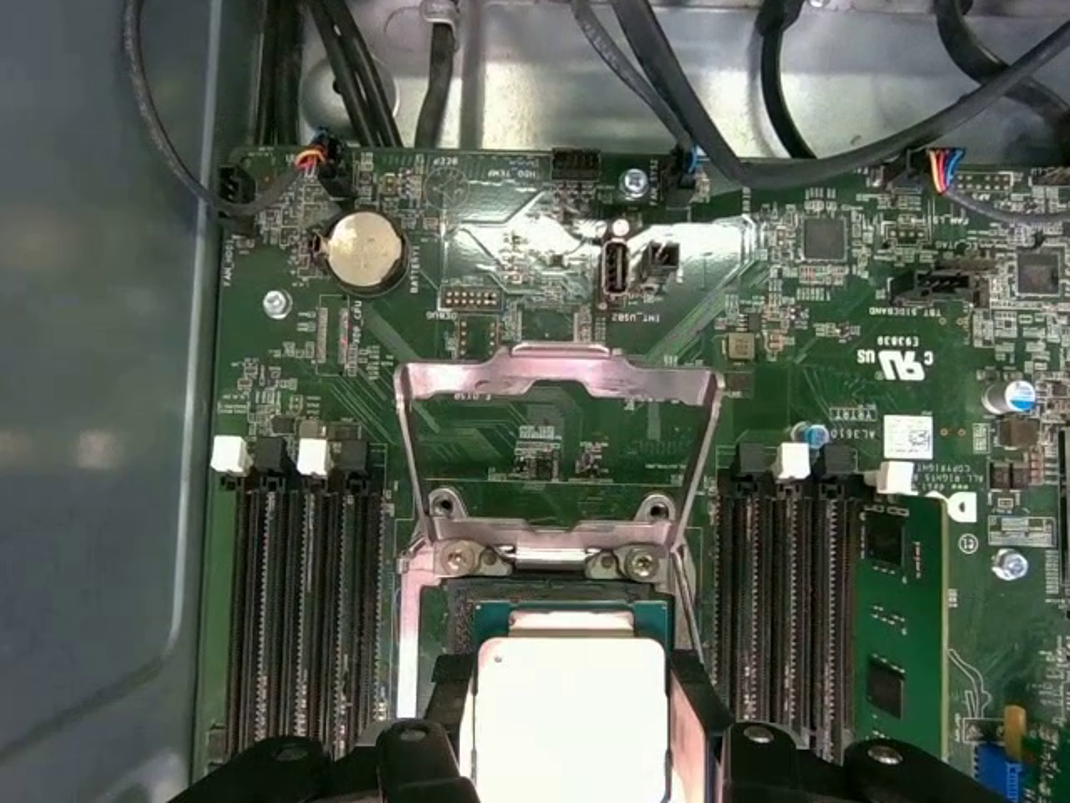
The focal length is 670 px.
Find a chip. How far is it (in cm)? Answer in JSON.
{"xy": [823, 233], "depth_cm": 17.8}
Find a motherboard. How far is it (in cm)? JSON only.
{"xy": [875, 527], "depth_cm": 15.9}
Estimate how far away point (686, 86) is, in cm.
13.8
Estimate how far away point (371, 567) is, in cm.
17.0
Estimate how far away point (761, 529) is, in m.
0.17
